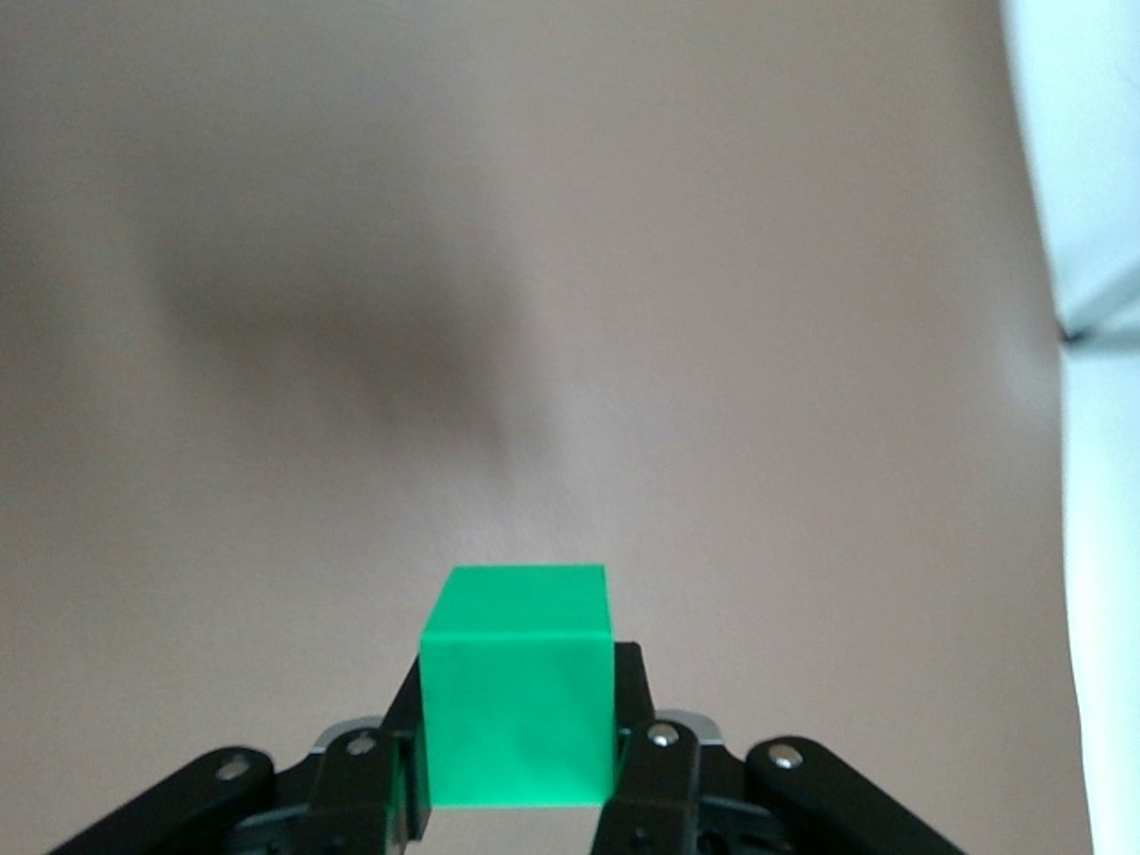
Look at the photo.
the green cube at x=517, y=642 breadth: 3.5 cm
